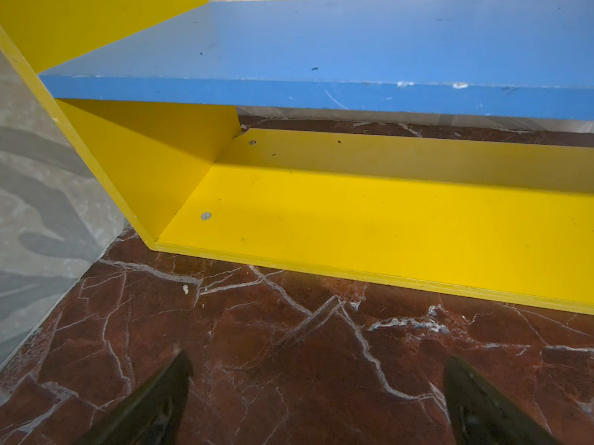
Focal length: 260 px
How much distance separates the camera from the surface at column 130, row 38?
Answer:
19.5 cm
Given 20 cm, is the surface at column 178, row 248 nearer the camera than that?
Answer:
no
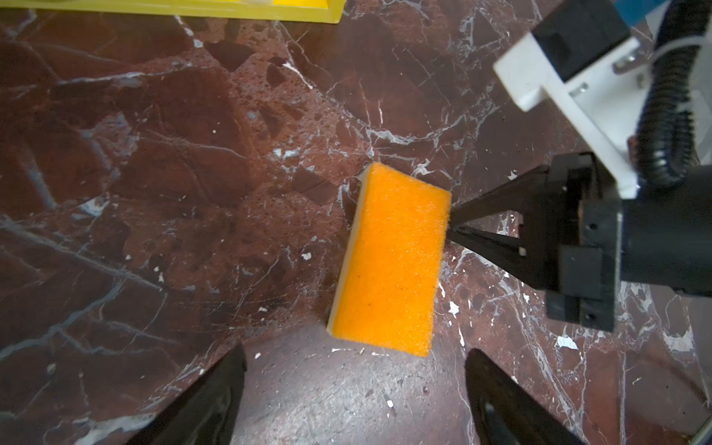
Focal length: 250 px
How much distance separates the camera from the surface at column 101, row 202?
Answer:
14.4 cm
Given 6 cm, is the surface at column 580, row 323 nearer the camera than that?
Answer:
no
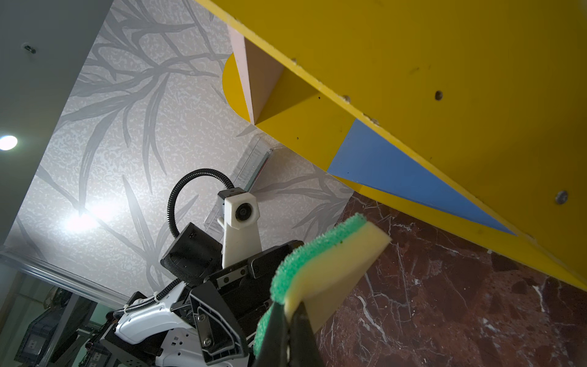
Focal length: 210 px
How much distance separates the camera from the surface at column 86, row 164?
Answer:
67.4 cm
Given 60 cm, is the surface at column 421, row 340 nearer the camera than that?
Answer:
yes
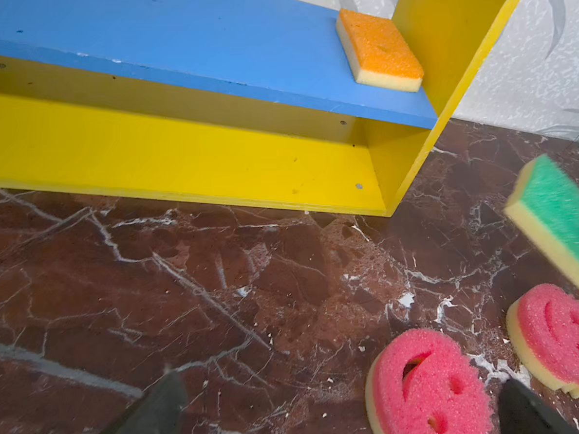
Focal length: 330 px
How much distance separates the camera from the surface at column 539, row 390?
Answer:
30.4 cm
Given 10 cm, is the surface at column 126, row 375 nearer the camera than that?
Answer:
no
